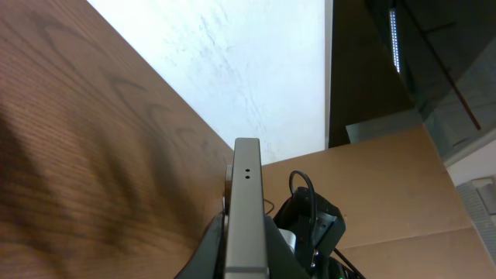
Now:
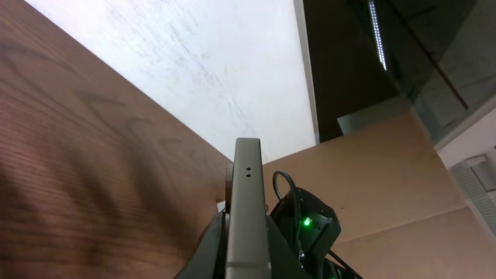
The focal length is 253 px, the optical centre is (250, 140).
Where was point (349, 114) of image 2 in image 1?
[359, 122]
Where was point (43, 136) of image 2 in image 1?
[72, 111]
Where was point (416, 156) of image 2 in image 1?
[425, 171]
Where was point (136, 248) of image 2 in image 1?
[147, 232]
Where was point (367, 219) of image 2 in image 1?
[369, 229]
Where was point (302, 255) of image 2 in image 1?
[316, 253]
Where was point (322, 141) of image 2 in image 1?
[330, 146]
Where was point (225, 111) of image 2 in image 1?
[240, 106]
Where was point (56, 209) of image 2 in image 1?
[79, 185]
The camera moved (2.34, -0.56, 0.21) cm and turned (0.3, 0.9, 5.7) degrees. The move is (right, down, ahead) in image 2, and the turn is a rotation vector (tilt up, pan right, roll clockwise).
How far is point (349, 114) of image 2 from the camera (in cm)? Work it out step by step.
In image 1: (359, 122)
Lens distortion: small
Corrected for the turn = (359, 122) rotated by (-0.3, -0.9, -5.7) degrees = (352, 113)
Parallax in x = 352 − 349 = 3 px, too small to triangulate
Estimated depth ≈ 102.6 cm
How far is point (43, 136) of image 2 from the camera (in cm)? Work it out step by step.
In image 1: (72, 111)
Lens distortion: small
Corrected for the turn = (72, 111) rotated by (-0.3, -0.9, -5.7) degrees = (64, 130)
Parallax in x = 64 − 43 = 21 px
Pixels from centre = 64 − 250 = -186 px
Depth = (focal length × move right − pixels from centre × move ahead) / parallax = (253 × 2.34 − (-186) × 0.21) / 21 = (592.02 − (-39.06)) / 21 = 631.08 / 21 = 30.1 cm
